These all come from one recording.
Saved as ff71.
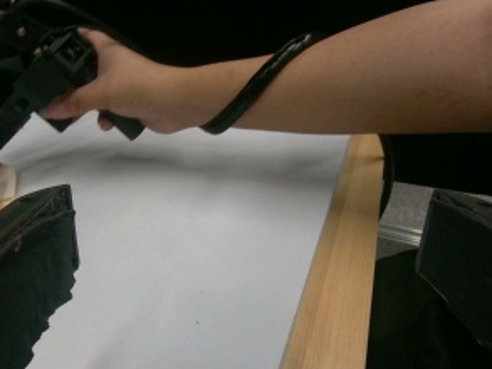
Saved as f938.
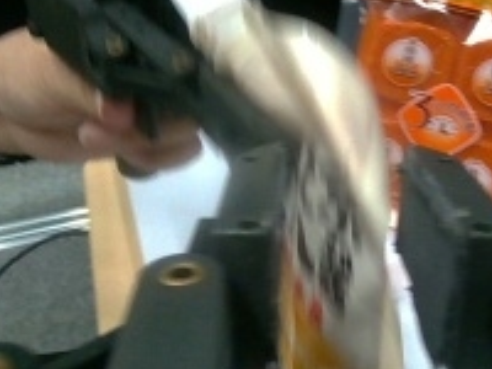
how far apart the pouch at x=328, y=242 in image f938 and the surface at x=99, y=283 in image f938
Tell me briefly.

34.4 centimeters

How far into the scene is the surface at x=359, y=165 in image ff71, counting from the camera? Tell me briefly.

I'd say 42.5 centimeters.

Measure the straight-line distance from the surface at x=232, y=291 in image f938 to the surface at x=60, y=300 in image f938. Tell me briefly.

The distance is about 127.2 centimeters.

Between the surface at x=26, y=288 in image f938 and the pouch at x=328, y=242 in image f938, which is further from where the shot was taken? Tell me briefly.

The surface at x=26, y=288 in image f938 is deeper.

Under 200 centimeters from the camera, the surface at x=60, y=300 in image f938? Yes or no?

Yes.

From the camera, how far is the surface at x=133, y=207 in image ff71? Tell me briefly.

31.0 centimeters.

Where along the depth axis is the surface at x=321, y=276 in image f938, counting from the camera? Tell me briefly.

That's 13.9 centimeters.

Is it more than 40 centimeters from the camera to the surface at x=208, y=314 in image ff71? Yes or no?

No.

